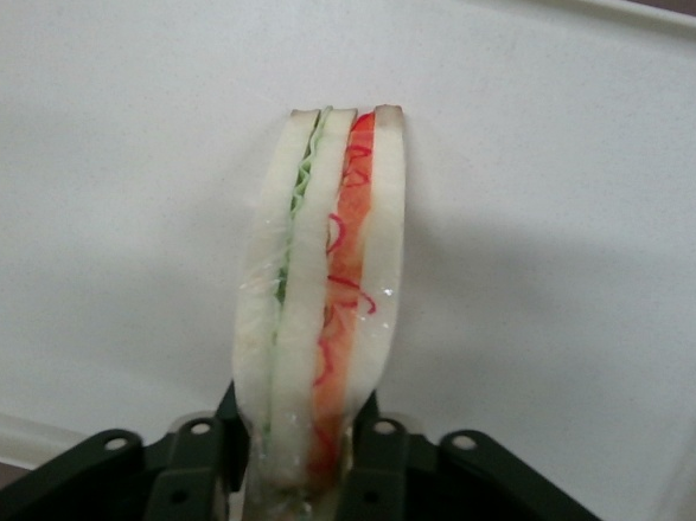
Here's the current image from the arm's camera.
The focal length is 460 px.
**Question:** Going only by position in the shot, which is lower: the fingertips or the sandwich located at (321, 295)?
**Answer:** the fingertips

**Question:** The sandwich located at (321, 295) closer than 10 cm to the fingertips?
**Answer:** yes

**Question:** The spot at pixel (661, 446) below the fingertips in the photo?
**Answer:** yes

